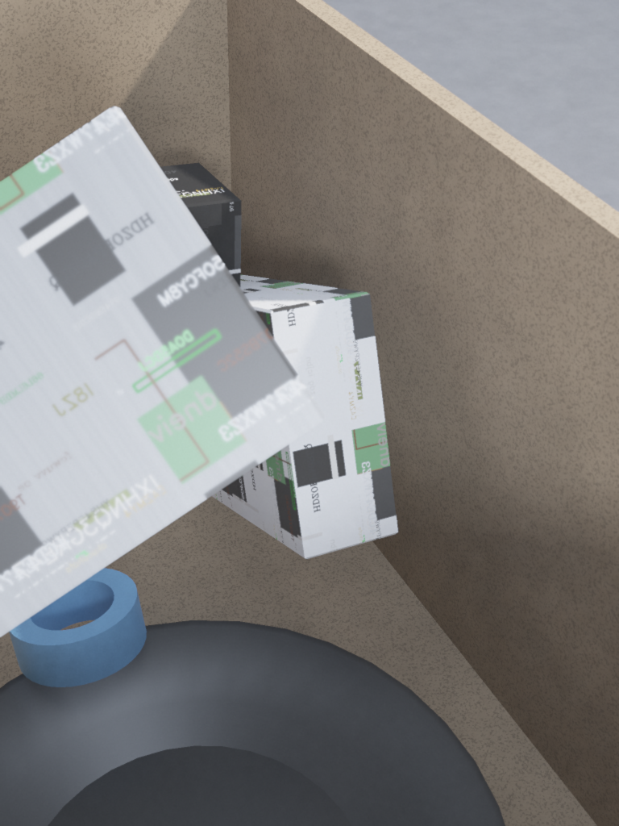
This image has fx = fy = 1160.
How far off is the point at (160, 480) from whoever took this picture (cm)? The point at (160, 480) has a depth from the camera of 21.0 centimeters.
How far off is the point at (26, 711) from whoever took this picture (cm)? The point at (26, 711) has a depth from the camera of 42.8 centimeters.
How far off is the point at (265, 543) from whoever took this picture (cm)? The point at (265, 543) has a depth from the camera of 51.8 centimeters.
